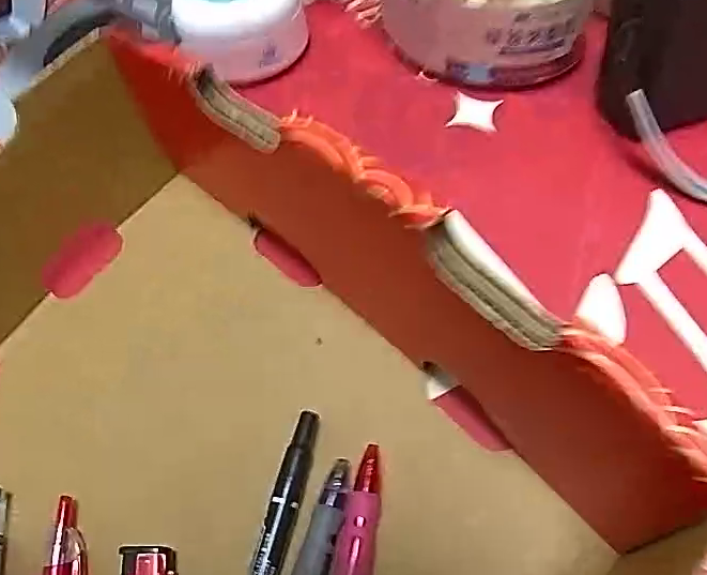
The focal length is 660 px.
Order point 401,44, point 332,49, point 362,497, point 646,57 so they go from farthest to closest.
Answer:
point 332,49 → point 401,44 → point 646,57 → point 362,497

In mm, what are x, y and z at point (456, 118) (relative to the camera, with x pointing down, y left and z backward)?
(-78, -47, -293)

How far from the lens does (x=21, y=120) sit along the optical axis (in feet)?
0.705

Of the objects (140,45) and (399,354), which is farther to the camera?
(399,354)

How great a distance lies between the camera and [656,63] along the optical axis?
0.770ft

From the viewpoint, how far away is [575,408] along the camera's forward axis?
156mm

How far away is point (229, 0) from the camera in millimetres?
278

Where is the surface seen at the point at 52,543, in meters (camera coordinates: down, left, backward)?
(0.089, 0.109, -0.207)

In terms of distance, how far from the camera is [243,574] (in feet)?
0.664

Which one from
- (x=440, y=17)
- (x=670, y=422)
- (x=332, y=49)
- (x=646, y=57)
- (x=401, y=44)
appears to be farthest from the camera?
(x=332, y=49)

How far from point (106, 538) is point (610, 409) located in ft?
0.582

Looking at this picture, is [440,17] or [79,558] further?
[440,17]

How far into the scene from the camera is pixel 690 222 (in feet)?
0.839

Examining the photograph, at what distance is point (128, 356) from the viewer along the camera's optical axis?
250 millimetres

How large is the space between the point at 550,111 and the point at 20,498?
0.283m

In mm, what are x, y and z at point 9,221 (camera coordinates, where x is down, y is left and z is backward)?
(-33, 132, -235)

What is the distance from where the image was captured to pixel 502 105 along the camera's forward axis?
29.5cm

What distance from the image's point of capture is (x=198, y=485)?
0.220 m

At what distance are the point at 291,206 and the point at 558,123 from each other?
142 millimetres

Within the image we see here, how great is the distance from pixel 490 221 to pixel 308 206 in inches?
3.56

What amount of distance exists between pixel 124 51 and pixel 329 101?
11.2 cm

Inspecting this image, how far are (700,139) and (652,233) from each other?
0.222 ft

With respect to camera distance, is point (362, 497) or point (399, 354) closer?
point (362, 497)
